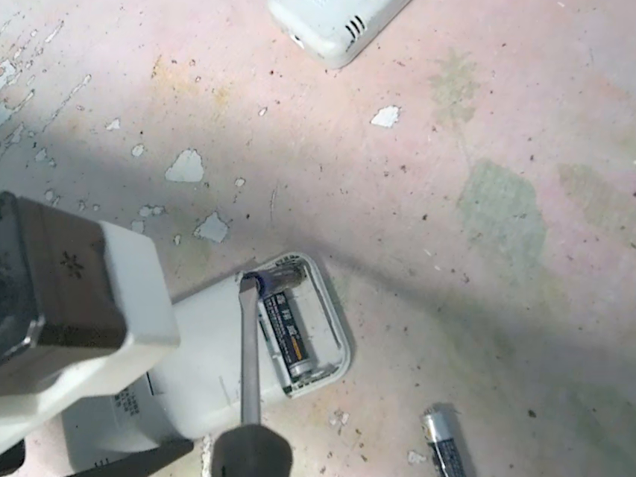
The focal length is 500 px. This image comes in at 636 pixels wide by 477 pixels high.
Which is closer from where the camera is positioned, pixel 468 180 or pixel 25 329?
pixel 25 329

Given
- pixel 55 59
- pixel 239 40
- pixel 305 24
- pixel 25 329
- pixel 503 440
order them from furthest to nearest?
1. pixel 55 59
2. pixel 239 40
3. pixel 305 24
4. pixel 503 440
5. pixel 25 329

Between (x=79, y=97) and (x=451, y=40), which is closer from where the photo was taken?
(x=451, y=40)

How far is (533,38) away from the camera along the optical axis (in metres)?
0.239

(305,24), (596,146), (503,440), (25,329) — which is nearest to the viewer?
(25,329)

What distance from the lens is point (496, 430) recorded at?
200 millimetres

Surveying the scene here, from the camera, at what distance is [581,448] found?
19.4cm

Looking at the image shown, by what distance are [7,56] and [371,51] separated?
23.0 cm

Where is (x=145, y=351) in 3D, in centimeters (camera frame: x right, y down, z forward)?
(-4.0, 2.5, 11.1)

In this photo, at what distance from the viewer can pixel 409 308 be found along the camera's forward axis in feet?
0.712

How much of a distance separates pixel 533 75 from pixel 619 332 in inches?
4.12

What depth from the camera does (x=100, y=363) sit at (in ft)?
0.342

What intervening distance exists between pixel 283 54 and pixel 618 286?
17.5 cm

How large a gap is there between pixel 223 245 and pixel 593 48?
0.177 m

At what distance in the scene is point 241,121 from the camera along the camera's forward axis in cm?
25.6

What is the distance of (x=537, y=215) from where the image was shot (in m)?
0.219

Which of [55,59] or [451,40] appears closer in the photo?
[451,40]

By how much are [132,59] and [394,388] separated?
0.217 m

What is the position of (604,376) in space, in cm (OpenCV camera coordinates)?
(10.2, 4.7, 19.9)

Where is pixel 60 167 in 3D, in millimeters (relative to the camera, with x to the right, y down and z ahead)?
(-147, -37, 270)

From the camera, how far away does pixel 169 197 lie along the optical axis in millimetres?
251

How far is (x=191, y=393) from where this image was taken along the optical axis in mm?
206

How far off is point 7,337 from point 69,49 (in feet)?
0.856
